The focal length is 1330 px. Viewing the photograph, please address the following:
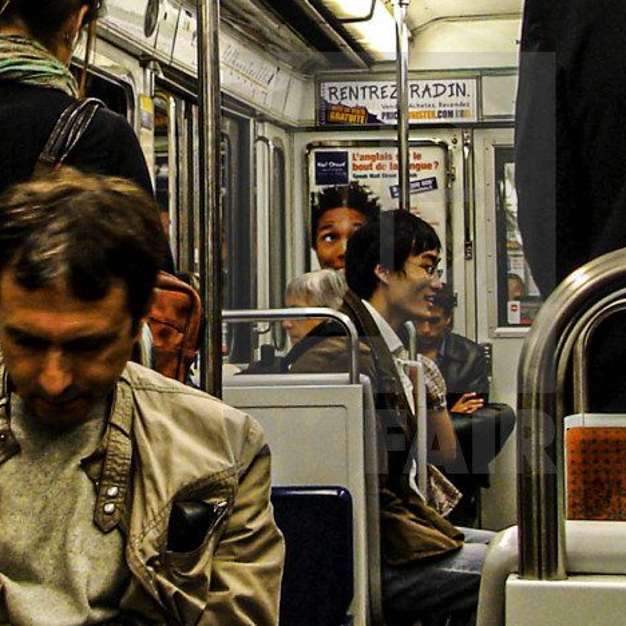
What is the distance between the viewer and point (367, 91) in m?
9.32

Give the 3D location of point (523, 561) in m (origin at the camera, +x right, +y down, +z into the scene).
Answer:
(0.16, 0.19, 1.03)

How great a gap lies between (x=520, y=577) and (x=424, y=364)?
10.6 ft

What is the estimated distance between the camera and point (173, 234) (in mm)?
5999

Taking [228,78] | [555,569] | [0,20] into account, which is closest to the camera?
[555,569]

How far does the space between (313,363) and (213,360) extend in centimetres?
123

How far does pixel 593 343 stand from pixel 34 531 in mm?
694

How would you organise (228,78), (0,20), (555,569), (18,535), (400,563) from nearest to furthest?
(555,569), (18,535), (0,20), (400,563), (228,78)

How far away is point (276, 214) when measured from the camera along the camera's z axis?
8099mm

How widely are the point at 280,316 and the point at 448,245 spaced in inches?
195

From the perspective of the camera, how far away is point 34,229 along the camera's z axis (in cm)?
163

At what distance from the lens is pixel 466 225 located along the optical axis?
8759 millimetres

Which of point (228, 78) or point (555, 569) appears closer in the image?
point (555, 569)

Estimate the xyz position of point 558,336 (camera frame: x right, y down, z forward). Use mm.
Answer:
(187, 18, 1015)

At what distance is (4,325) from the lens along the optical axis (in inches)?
63.9

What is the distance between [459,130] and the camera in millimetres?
8661

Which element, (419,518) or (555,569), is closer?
(555,569)

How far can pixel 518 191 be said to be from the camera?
5.72 feet

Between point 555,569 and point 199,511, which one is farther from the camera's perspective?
point 199,511

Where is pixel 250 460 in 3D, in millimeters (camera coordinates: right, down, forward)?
(-77, 184, 1704)

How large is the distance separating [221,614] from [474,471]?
9.76ft

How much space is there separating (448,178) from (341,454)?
522cm

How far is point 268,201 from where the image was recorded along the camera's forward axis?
7.99 metres
